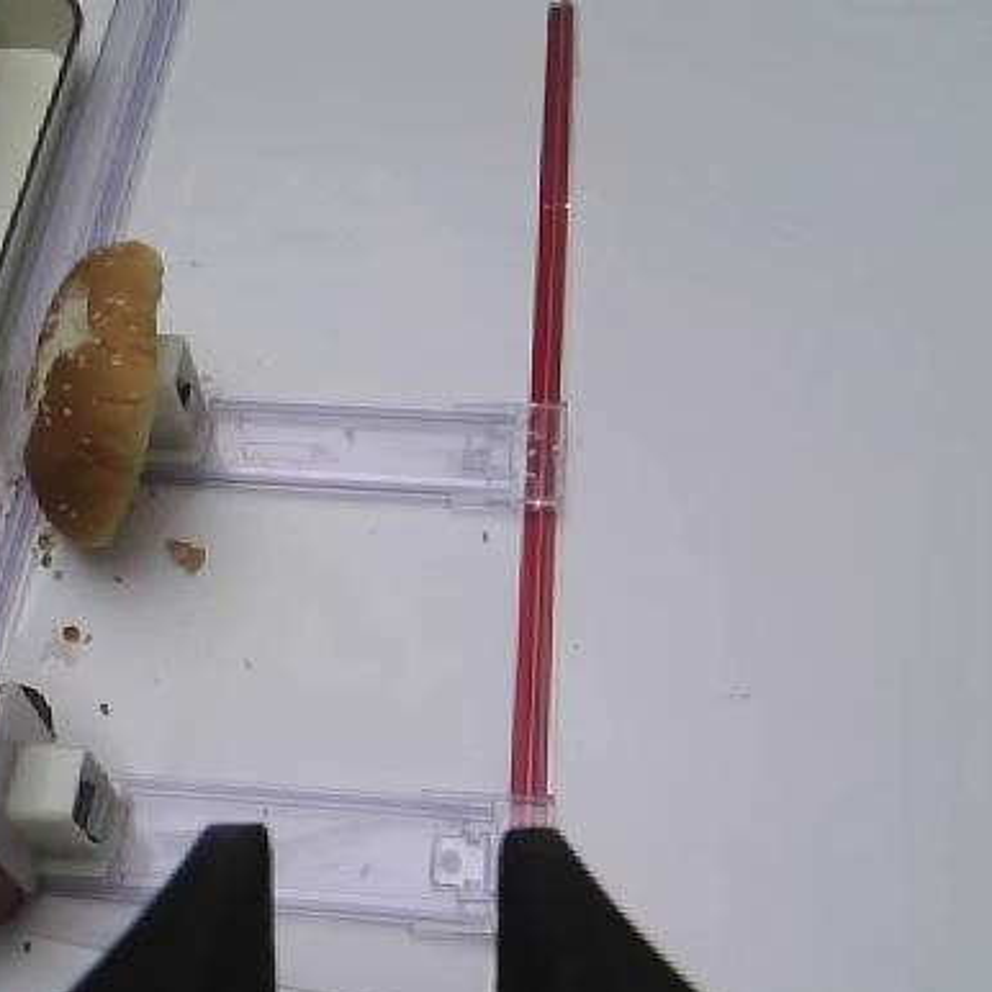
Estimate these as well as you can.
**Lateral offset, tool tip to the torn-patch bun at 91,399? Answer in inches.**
Around 3.1 inches to the left.

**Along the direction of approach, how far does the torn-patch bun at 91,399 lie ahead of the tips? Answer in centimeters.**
23.2 centimeters more.

